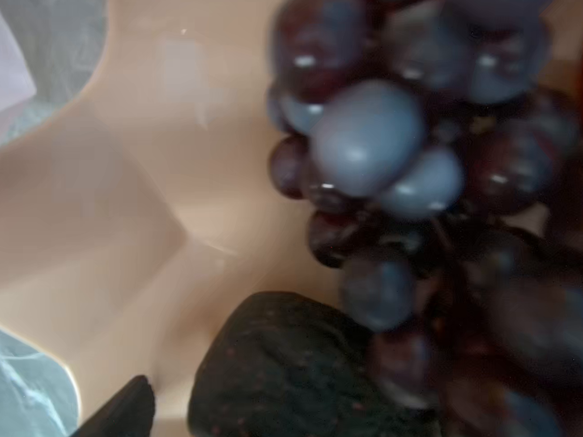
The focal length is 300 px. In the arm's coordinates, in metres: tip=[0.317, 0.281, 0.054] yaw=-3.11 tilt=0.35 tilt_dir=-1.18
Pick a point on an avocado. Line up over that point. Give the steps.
Avocado: pixel (299, 400)
Going straight down, the gripper lands at: (302, 393)
Error right in the picture ≈ 0.002 m
Error up in the picture ≈ 0.014 m (as if seen from straight overhead; perspective puts the point's pixel below the landing spot)
Picture right, in the arm's axes = (cos(yaw), sin(yaw)) = (cos(-3.11), sin(-3.11)) = (-1.000, -0.032)
Picture up, in the arm's axes = (-sin(yaw), cos(yaw)) = (0.032, -1.000)
Move = error right · picture right + error up · picture up = 0.002 · (-1.000, -0.032) + 0.014 · (0.032, -1.000) = (-0.002, -0.014) m
New position = tip + move = (0.317, 0.281) + (-0.002, -0.014) = (0.315, 0.267) m
Distance to move = √((-0.002)² + (-0.014)²) = 0.014 m
Lined up to begin with (within 0.02 m)? 0.014 < 0.02, so yes
